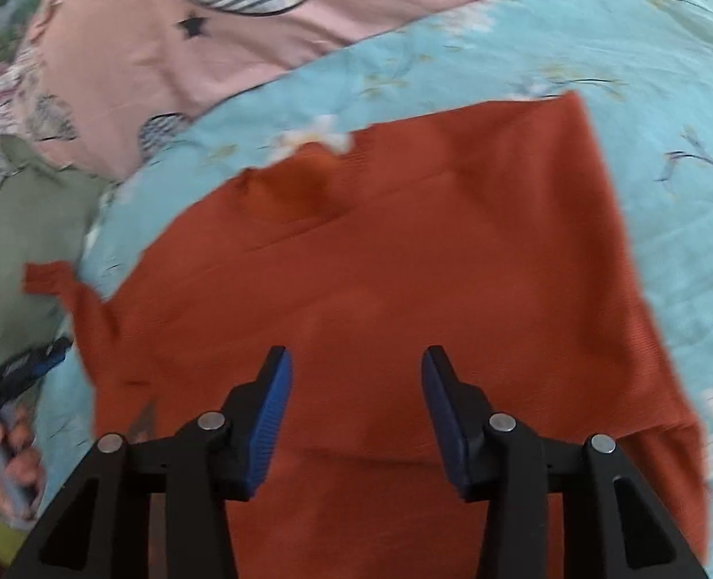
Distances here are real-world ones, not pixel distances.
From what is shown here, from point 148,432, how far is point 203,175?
319 millimetres

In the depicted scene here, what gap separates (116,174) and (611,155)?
777 millimetres

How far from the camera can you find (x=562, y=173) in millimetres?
171

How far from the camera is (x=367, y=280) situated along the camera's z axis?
23.0cm

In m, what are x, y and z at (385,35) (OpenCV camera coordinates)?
(0.035, -0.289, 0.325)

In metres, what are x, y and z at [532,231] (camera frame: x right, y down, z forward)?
(0.099, -0.031, 0.177)

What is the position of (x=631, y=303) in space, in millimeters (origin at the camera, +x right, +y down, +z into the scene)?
(125, 9, 124)

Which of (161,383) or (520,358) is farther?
(161,383)

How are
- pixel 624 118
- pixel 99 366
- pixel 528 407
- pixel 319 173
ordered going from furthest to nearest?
1. pixel 99 366
2. pixel 319 173
3. pixel 624 118
4. pixel 528 407

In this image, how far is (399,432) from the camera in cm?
17.0

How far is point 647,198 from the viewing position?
0.492 feet

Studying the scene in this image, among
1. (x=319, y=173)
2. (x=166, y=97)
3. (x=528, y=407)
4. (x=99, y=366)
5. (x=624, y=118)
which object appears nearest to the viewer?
(x=528, y=407)

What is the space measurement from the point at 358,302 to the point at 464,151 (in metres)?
0.126

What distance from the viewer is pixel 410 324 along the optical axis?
19.9 cm

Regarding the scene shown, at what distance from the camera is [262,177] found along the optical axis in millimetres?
309

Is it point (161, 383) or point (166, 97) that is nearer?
point (161, 383)

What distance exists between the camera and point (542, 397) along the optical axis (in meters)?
0.138

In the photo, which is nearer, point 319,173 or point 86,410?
point 319,173

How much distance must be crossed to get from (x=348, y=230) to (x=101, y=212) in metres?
0.608

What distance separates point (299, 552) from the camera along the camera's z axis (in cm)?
15.1

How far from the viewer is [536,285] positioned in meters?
0.166

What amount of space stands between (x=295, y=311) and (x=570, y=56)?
314mm

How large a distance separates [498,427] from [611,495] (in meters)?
0.036
